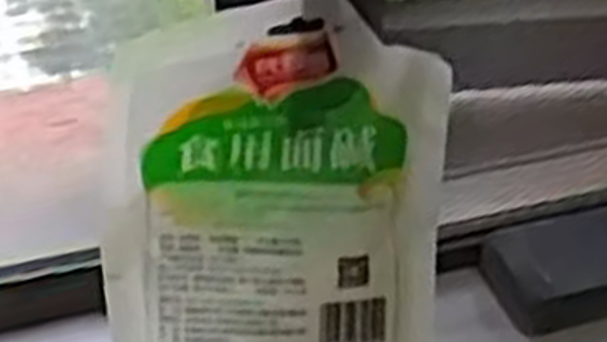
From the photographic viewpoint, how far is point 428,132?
559 mm

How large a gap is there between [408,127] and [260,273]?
3.50 inches

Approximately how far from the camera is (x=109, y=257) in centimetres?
56.3

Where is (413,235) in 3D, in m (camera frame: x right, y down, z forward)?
(0.048, 0.028, 0.569)

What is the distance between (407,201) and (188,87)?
111mm

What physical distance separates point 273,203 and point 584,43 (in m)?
0.614

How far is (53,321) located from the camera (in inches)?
23.67

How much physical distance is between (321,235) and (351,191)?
2.3 centimetres

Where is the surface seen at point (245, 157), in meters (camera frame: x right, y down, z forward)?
(-0.025, -0.006, 0.557)

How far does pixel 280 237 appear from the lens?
0.559m

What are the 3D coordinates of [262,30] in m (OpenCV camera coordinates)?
(-0.016, -0.055, 0.517)

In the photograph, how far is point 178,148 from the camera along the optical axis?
547 millimetres

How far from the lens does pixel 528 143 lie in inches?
29.90

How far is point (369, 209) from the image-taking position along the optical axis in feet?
1.828

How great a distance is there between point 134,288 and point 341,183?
0.100 metres

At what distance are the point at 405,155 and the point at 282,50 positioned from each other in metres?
0.075

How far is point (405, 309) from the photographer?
57.5cm

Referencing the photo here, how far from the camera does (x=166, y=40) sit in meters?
0.503
